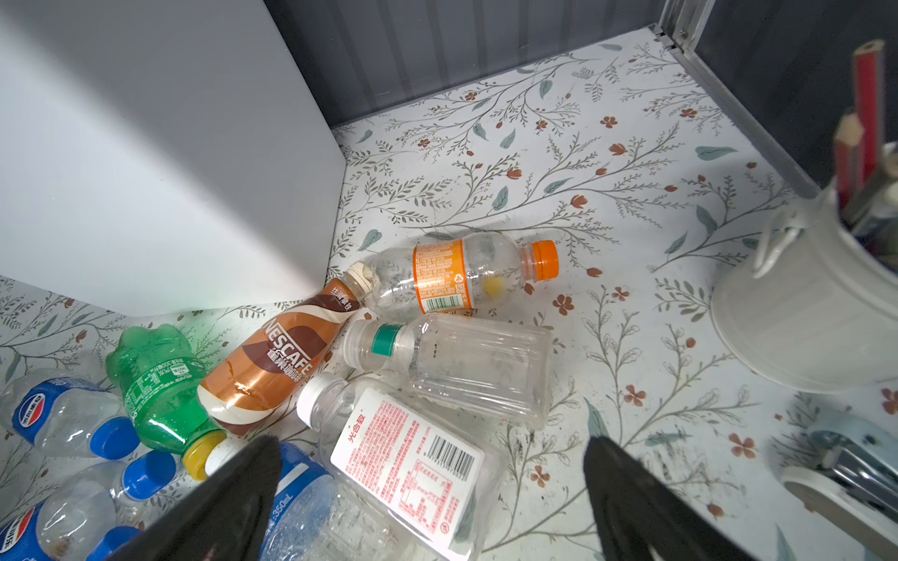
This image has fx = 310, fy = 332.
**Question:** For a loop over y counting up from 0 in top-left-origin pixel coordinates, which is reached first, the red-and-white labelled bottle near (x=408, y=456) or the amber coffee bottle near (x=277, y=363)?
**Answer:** The amber coffee bottle.

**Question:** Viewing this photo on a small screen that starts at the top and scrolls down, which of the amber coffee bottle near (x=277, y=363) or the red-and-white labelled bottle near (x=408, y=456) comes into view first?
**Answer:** The amber coffee bottle.

